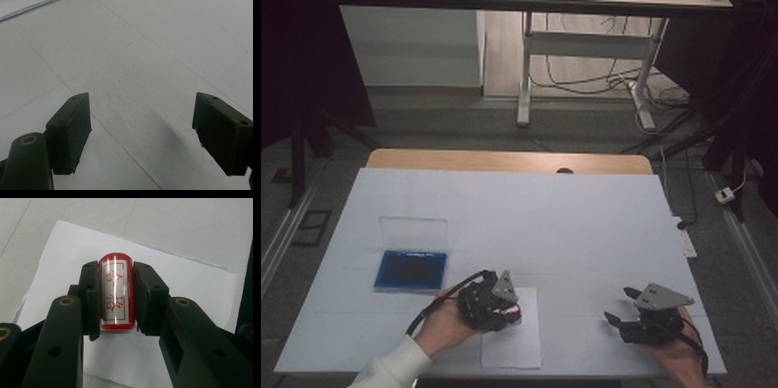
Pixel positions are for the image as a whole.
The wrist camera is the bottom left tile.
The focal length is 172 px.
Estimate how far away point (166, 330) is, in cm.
8.2
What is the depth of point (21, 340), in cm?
6.4
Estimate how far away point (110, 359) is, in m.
0.12
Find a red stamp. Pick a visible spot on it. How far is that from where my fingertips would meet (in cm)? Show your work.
Where the fingertips would meet: pixel (111, 285), depth ≈ 10.8 cm
Red stamp: pixel (116, 293), depth ≈ 10.3 cm
Forward = object depth - fingertip depth = 10.3 - 10.8 = -0.5 cm
Right of the fingertips ≈ 0.3 cm
Down from the fingertips ≈ 0.5 cm
Straight-line distance = √(forward² + right² + down²) = √((-0.5)² + 0.3² + 0.5²) = 0.8 cm
